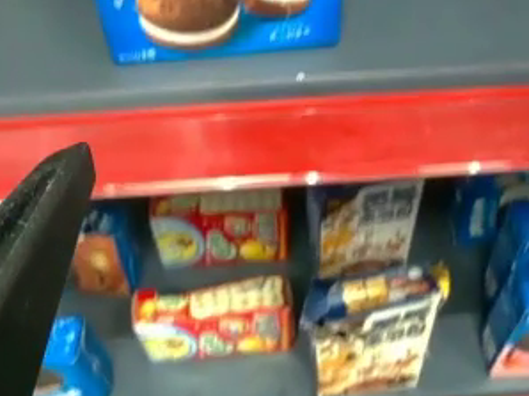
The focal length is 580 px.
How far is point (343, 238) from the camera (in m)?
0.59
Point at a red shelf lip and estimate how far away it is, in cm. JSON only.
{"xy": [437, 132], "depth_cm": 27.0}
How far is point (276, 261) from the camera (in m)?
0.66
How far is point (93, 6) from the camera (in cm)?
31.4
